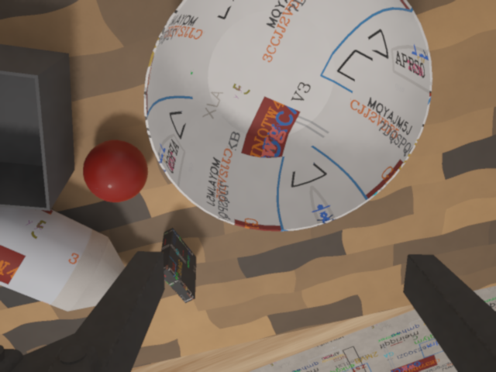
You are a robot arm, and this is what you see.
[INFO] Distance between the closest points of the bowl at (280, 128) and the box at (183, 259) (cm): 7.1 centimeters
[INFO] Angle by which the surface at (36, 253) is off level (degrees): 40°
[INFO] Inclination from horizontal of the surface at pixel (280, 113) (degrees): 0°
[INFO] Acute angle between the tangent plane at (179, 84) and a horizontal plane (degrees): 52°
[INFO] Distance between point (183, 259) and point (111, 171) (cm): 9.8 centimeters
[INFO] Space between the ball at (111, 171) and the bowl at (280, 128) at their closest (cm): 3.6 centimeters
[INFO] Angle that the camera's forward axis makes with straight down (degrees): 30°
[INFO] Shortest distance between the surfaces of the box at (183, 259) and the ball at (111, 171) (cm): 5.0 centimeters
